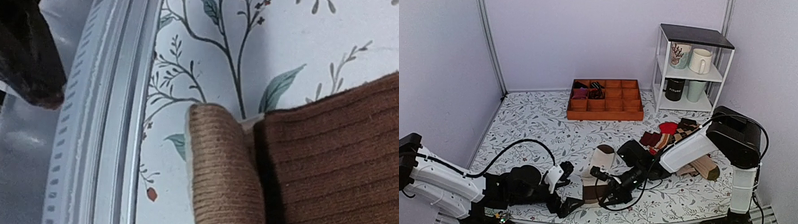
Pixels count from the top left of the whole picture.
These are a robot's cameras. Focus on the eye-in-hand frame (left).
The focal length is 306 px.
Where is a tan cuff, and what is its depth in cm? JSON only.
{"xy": [219, 192], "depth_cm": 8.9}
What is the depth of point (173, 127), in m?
0.149
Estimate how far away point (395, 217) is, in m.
0.073
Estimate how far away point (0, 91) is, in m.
0.499
